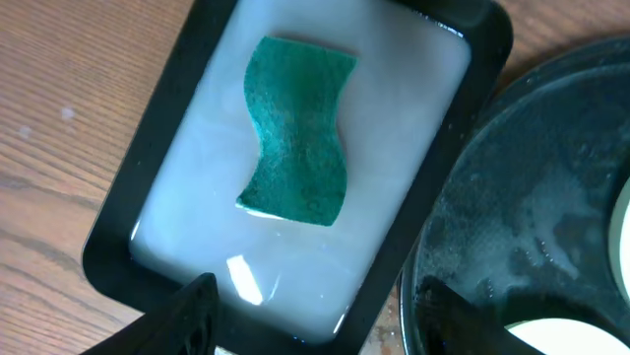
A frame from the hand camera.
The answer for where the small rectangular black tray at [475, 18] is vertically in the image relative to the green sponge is up.
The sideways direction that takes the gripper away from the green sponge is right.
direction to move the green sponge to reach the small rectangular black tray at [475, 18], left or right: right
